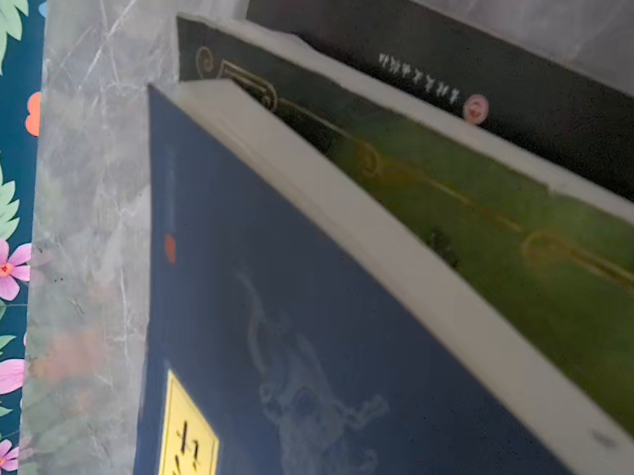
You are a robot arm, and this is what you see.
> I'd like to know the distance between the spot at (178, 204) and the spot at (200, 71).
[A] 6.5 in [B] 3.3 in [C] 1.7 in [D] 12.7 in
[C] 1.7 in
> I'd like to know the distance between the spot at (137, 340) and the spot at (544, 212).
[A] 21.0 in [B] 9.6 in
[B] 9.6 in
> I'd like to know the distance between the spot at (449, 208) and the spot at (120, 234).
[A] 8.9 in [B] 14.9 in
[A] 8.9 in
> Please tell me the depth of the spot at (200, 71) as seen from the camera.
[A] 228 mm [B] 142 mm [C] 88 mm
[B] 142 mm
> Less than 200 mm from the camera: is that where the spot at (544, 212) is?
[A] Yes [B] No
[A] Yes
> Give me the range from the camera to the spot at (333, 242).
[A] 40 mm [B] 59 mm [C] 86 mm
[C] 86 mm
